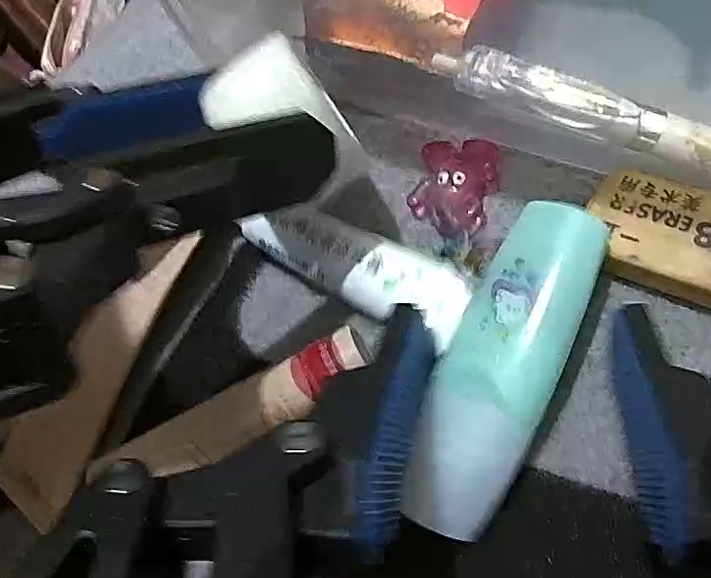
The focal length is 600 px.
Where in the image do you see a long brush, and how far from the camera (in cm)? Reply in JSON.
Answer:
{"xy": [672, 143], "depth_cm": 11.2}

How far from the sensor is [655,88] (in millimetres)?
100

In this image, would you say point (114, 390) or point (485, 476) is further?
point (114, 390)

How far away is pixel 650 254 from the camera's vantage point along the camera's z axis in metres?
0.113

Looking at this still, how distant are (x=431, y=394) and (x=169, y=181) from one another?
6.2cm

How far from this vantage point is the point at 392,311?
11.9 cm

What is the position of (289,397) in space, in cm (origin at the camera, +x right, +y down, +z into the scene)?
(-1.5, 2.4, 13.1)

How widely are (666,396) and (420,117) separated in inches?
4.30

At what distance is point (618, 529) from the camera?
4.08 inches

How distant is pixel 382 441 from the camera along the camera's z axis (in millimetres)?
90

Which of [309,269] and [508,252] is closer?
[508,252]

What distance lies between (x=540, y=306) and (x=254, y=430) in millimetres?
68

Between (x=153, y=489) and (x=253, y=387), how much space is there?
0.057 meters

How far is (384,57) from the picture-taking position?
14.7 centimetres

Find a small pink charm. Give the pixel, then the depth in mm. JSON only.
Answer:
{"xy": [453, 187], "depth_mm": 150}

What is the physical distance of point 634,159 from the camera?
0.403 ft

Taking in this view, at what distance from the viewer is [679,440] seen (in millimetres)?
75

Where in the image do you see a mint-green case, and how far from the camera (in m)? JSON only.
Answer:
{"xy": [501, 367], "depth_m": 0.108}

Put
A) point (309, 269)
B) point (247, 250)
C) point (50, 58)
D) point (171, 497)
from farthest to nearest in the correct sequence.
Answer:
point (50, 58) → point (247, 250) → point (309, 269) → point (171, 497)

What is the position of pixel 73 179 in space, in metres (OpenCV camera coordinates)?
(-0.047, -0.015, 0.090)
